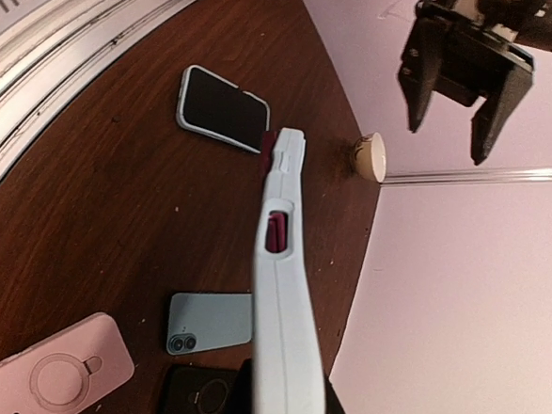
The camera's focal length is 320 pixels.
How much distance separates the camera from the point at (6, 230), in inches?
The depth is 7.2 inches.
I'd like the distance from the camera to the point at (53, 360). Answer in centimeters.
That's 19.7 centimeters.
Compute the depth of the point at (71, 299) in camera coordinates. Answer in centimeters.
The camera is 22.8 centimeters from the point at (71, 299).
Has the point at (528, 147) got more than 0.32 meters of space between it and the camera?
yep
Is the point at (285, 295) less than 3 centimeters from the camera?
nope
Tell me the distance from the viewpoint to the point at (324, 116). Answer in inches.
Around 24.5 inches.
